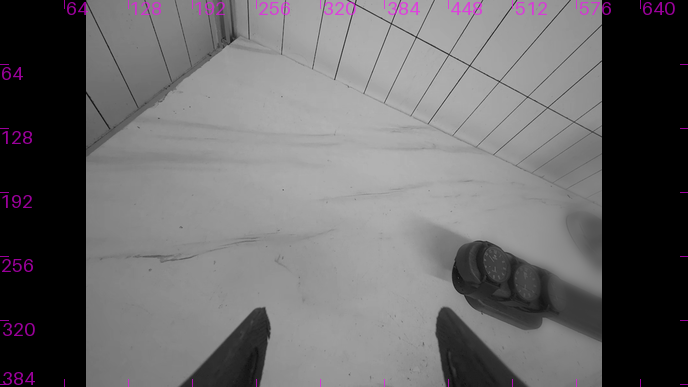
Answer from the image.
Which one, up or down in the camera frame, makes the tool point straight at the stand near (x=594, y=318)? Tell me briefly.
Down, in its own frame.
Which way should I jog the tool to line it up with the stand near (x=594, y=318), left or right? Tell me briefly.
Right, judging by the image.
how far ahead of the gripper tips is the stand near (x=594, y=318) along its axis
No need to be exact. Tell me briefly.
Estimated 4 inches.
